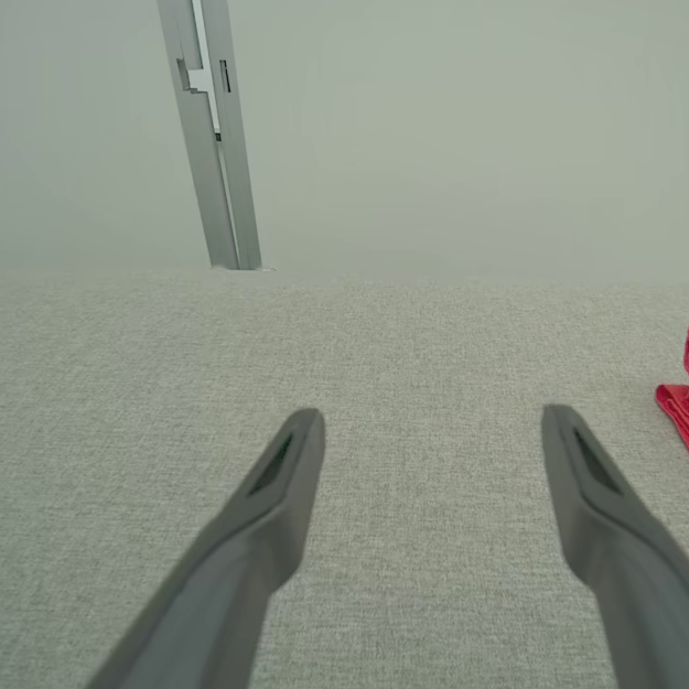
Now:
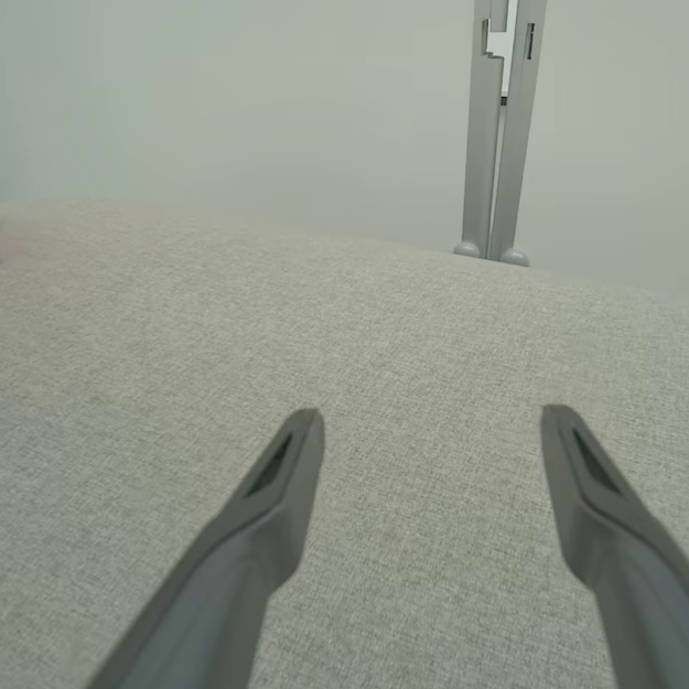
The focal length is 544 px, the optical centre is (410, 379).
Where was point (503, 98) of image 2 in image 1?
[217, 134]
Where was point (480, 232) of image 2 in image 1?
[228, 256]
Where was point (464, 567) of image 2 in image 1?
[134, 496]
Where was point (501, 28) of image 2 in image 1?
[197, 65]
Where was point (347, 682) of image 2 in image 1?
[20, 604]
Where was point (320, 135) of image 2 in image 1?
[41, 183]
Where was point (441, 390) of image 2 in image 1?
[131, 374]
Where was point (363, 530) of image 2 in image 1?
[42, 492]
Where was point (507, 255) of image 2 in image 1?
[258, 273]
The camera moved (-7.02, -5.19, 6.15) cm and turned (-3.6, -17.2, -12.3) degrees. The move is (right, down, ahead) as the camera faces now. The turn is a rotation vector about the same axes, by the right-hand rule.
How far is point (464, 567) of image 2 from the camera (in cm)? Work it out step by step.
Match in image 1: (134, 496)
Lens distortion: small
With the camera's turn undone = (134, 496) rotated by (3.6, 17.2, 12.3) degrees = (305, 413)
Disparity in x = 305 - 464 = -159 px
Pixels from centre = 305 - 410 = -105 px
Depth = (focal length × move right - pixels from centre × move ahead) / disparity = (544 × (-7.02) - (-105) × 6.15) / (-159) = (-3818.88 - (-645.75)) / (-159) = -3173.13 / (-159) = 20.0 cm
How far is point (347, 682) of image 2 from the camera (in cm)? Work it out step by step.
Match in image 1: (20, 604)
Lens distortion: too large to triangulate
Depth ≈ 16.8 cm
